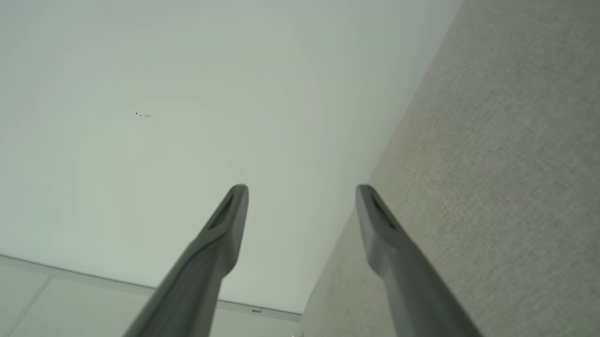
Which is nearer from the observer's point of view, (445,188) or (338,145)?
(445,188)

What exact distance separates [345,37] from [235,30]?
0.703 feet

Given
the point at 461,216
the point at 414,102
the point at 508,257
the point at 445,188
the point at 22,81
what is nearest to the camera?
the point at 508,257

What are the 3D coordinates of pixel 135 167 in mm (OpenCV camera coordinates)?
(-451, -4, 737)

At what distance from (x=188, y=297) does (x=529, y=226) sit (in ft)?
0.630

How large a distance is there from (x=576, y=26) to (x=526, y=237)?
13.6cm

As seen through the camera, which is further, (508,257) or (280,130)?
(280,130)

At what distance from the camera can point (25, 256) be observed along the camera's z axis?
1.006m

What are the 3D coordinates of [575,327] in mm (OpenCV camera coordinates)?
(137, 79, 124)

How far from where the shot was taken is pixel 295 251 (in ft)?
2.881

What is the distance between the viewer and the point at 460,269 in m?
0.205

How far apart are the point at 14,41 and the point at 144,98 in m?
0.305

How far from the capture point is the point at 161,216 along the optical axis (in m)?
0.838

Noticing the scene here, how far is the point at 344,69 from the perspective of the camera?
1.817 ft

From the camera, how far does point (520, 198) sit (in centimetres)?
17.1

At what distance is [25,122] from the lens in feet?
2.216

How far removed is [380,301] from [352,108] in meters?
0.408

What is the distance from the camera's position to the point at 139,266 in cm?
100.3

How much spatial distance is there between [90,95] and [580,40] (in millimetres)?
822

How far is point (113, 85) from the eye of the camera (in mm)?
614

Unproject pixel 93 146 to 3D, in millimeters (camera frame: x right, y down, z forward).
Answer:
(-549, -59, 707)

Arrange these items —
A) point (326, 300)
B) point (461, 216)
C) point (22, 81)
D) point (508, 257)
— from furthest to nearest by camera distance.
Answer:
point (22, 81) → point (326, 300) → point (461, 216) → point (508, 257)

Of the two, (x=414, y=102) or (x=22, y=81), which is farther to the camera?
(x=22, y=81)
